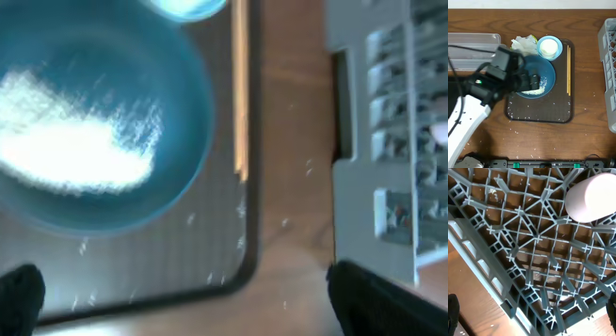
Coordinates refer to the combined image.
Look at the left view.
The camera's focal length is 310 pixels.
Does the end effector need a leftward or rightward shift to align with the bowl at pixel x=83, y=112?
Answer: The bowl at pixel x=83, y=112? left.
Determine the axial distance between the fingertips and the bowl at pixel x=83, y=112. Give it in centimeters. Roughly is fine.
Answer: About 20 cm along the axis.
